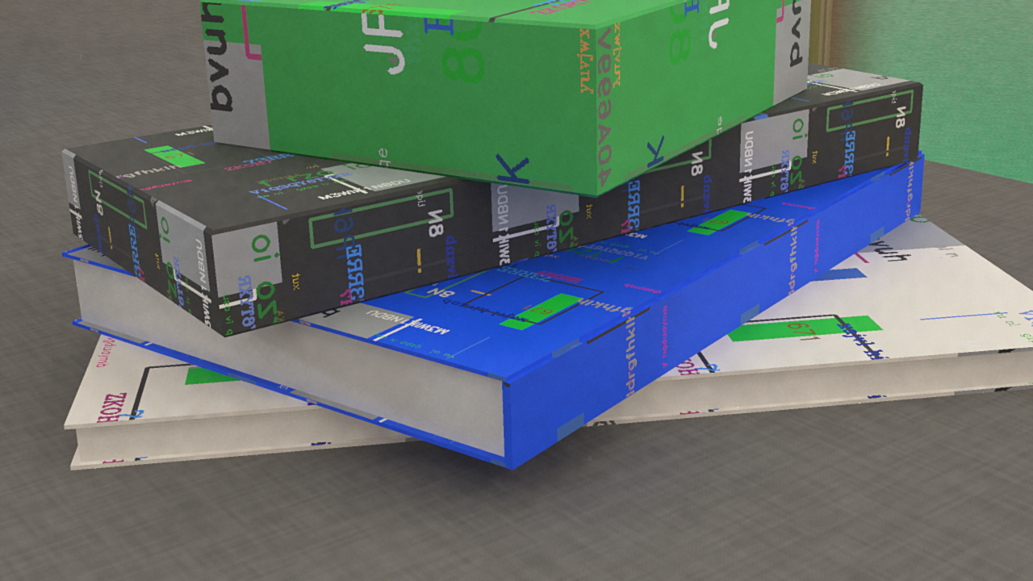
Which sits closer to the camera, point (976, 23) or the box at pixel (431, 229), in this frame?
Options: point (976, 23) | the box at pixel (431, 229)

the box at pixel (431, 229)

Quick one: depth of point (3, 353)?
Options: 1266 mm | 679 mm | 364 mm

364 mm

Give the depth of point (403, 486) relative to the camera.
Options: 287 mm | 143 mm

287 mm

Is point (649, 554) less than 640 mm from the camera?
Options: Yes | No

Yes

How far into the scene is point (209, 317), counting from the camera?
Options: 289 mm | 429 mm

289 mm

